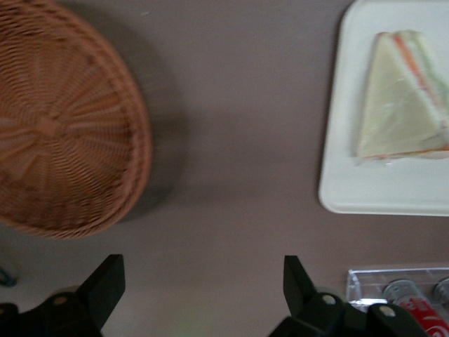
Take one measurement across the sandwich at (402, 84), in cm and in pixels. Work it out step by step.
Real size ≈ 14.3 cm
Edges: (402, 31), (402, 156)
Size in pixels = 156 − 31 = 125 px
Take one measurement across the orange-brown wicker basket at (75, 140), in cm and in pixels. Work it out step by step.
Real size ≈ 26.2 cm
Edges: (75, 16), (75, 236)
Size in pixels = 236 − 16 = 220 px
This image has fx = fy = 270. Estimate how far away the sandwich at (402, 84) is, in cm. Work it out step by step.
Depth = focal length × real size ÷ size in pixels = 270 × 14.3 ÷ 125 = 30.9 cm
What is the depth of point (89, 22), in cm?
31.7
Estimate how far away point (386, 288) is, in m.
0.42
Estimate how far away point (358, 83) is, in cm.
32.1
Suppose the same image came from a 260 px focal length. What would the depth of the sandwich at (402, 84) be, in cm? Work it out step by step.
Depth = focal length × real size ÷ size in pixels = 260 × 14.3 ÷ 125 = 29.7 cm
